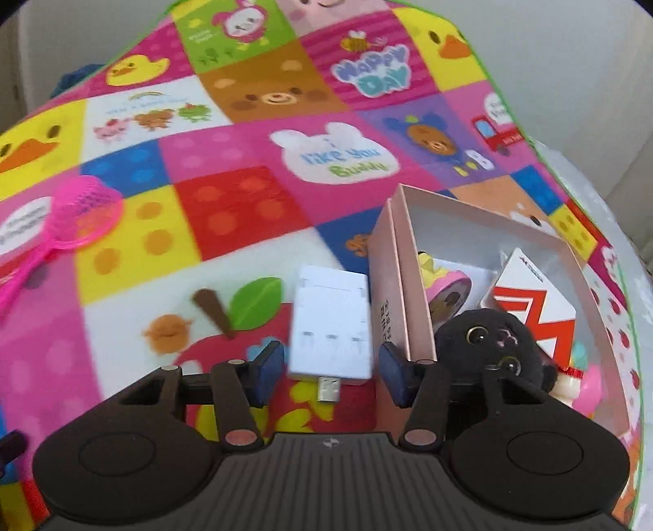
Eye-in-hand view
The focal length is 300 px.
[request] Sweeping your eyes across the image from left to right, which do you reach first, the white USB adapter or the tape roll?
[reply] the white USB adapter
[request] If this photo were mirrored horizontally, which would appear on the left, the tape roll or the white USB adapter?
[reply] the tape roll
